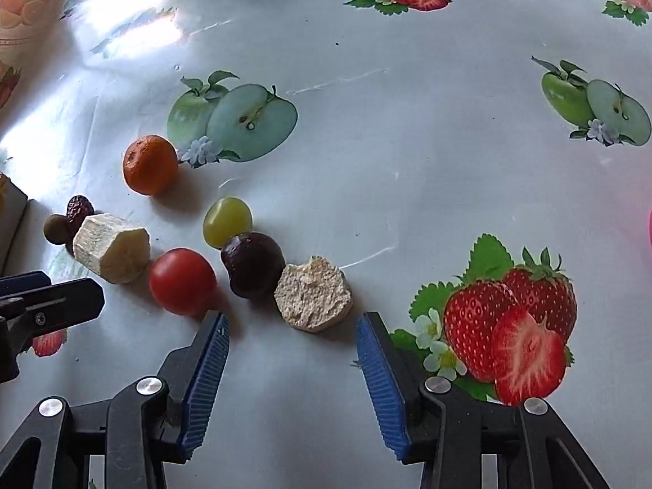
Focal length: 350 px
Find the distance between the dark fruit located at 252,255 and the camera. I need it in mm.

139 mm

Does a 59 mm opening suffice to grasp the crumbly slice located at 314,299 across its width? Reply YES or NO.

YES

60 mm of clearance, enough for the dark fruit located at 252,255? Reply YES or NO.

YES

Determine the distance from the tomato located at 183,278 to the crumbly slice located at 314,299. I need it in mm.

56 mm

